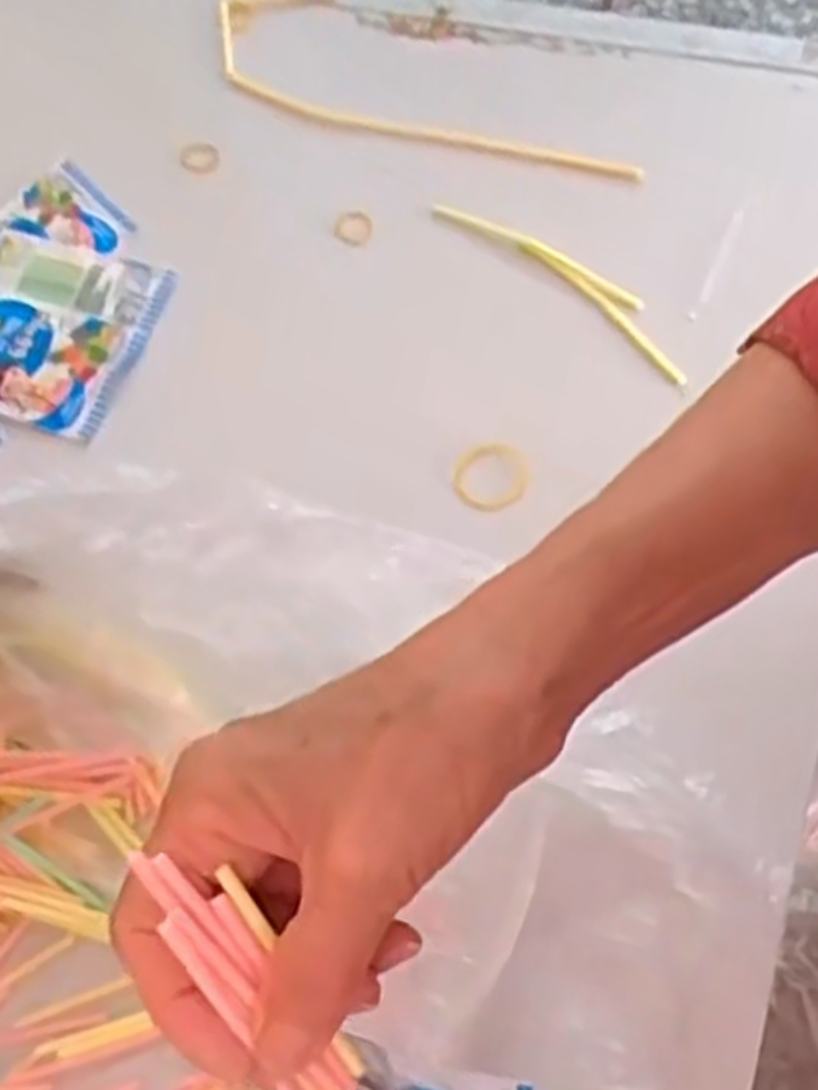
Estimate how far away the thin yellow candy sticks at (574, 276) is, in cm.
57.8
